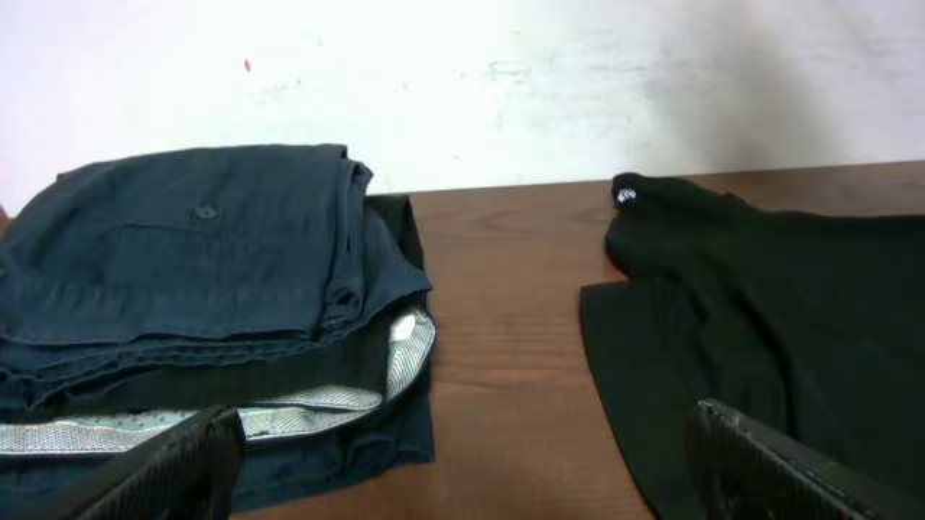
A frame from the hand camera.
1. left or right to line up w/ the small dark button at x=204, y=211?
left
2. In this image, how far are the gripper's fingertips from the cloth at x=184, y=257? Answer in cm.
26.8
3. camera to the small dark button at x=204, y=211 distance pls
Answer in cm.
32.1
4. To center the gripper on the fabric at x=297, y=468, go left or right?
left
5. Quick one: depth of the fabric at x=297, y=468? Answer in cm.
25.9
